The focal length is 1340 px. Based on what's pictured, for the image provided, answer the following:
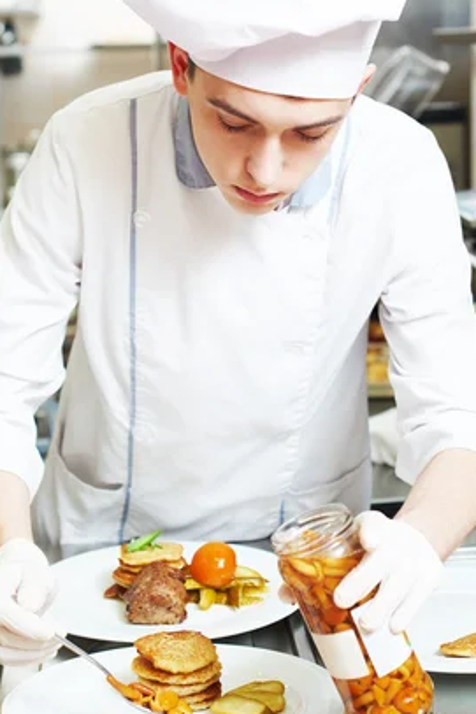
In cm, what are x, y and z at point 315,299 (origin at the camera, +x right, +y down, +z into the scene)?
(9, -7, 158)

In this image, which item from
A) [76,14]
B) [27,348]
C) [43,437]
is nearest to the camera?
[27,348]

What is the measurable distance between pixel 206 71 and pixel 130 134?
34 centimetres

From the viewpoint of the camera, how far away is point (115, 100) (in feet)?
5.27

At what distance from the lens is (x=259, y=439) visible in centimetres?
163

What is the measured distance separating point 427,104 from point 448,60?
0.16 m

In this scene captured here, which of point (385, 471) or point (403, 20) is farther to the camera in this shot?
point (403, 20)

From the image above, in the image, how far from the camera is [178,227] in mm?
1563

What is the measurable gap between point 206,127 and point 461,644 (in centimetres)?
54

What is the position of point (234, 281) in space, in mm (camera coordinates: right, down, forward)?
(-4, -89, 1568)

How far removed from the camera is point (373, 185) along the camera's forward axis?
5.10 ft

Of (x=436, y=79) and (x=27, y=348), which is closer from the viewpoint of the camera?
(x=27, y=348)

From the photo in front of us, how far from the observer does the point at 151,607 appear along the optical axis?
52.9 inches

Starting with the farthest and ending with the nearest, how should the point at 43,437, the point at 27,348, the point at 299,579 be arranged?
the point at 43,437 → the point at 27,348 → the point at 299,579

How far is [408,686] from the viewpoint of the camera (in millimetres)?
1069

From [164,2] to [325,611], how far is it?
572mm

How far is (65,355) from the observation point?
4144 millimetres

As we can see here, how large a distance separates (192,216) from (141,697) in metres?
0.61

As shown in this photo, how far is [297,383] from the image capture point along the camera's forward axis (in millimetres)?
1609

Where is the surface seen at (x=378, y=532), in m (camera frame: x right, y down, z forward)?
(0.12, 0.15, 1.12)

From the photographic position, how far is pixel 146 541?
1485 millimetres

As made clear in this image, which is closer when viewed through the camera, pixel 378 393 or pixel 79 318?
pixel 79 318

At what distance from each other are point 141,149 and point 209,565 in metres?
0.50
